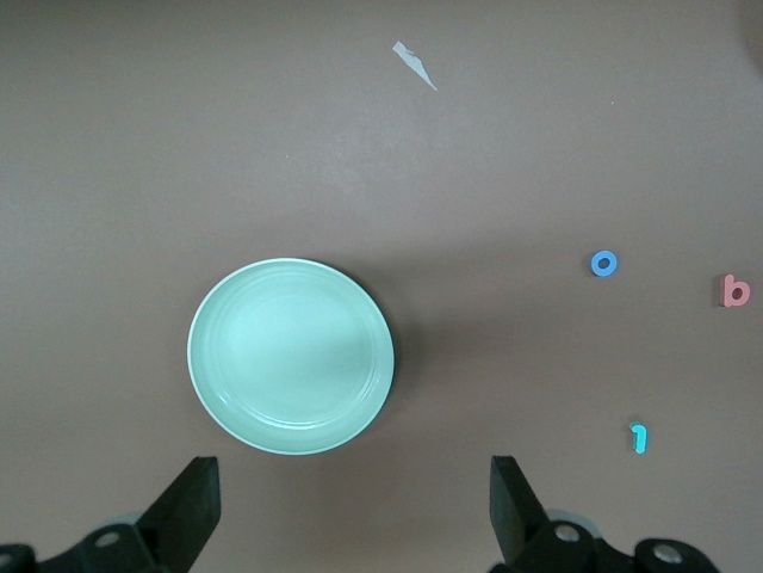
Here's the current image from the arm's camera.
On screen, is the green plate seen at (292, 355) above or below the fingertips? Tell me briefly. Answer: In the picture, the green plate seen at (292, 355) is above the fingertips.
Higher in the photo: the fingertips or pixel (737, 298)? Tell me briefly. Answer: Pixel (737, 298) is higher in the photo.
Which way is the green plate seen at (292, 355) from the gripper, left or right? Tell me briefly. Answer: Left, that's it.
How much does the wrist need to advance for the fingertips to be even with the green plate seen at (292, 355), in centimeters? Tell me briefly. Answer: 30cm or so.
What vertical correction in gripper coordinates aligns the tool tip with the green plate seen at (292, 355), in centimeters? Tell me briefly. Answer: Go 3cm down.
